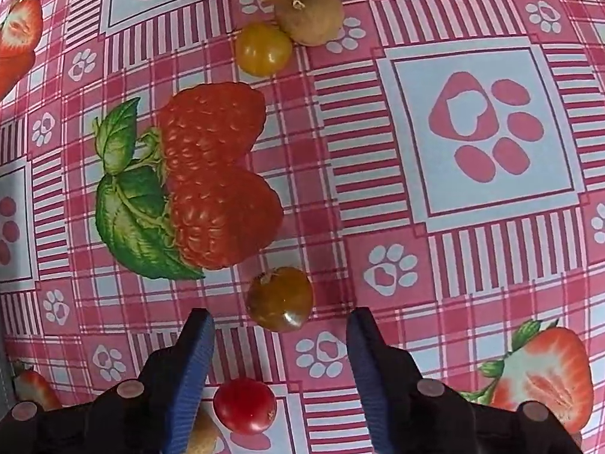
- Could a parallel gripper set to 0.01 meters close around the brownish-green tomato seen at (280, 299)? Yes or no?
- no
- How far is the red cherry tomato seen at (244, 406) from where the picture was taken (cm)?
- 11.9 centimeters
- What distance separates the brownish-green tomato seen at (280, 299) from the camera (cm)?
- 11.6 centimeters
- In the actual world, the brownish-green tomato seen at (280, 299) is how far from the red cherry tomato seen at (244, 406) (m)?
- 0.042 meters
